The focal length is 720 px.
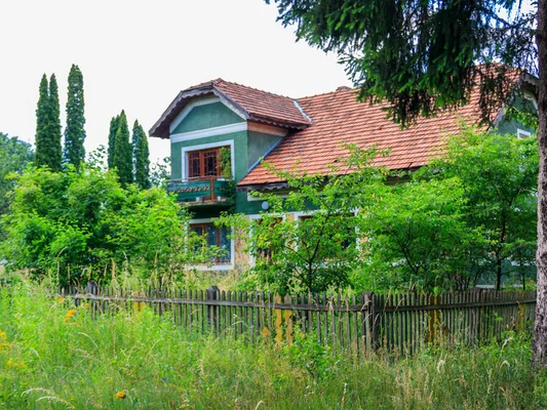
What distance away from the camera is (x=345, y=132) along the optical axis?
76.0ft

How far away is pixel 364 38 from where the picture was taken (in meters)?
9.39

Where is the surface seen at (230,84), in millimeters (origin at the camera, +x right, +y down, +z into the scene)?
(-1504, -4207, 25044)

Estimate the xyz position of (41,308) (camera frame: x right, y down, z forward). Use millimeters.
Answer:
(-2918, 1298, 9025)

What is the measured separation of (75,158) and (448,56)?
33503mm

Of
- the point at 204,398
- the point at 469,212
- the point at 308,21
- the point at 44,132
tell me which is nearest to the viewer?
the point at 204,398

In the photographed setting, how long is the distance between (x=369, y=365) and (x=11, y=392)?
11.7 feet

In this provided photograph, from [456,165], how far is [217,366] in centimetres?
651

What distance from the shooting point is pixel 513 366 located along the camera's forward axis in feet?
25.4

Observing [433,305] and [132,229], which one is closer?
[433,305]

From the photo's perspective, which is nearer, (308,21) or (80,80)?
(308,21)

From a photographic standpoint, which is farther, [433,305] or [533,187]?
[533,187]

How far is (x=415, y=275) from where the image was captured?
10794 mm

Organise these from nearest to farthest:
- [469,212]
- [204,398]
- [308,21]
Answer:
[204,398] < [308,21] < [469,212]

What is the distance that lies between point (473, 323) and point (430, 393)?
4480 millimetres

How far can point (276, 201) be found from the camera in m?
10.1

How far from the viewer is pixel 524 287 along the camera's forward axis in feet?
43.9

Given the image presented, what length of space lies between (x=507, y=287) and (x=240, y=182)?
11.5 meters

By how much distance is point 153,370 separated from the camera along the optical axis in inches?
276

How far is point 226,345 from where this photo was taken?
8436mm

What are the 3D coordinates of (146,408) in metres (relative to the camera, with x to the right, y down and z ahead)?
(-1.10, 1.76, 6.21)

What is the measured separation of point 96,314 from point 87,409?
4.62 m

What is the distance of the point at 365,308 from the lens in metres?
8.65
